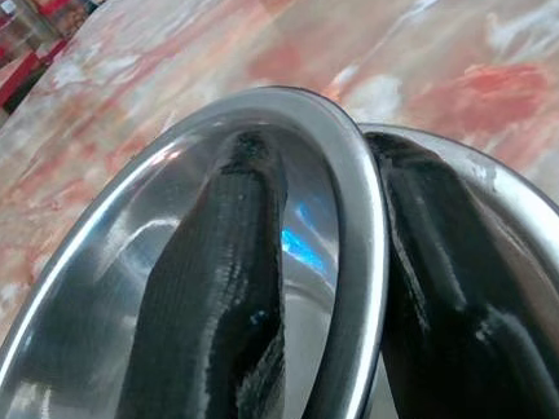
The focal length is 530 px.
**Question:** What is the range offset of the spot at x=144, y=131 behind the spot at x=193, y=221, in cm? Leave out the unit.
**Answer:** 31

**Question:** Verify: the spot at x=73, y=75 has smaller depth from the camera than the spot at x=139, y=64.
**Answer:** no

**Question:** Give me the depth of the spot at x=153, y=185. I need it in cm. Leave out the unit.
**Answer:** 15

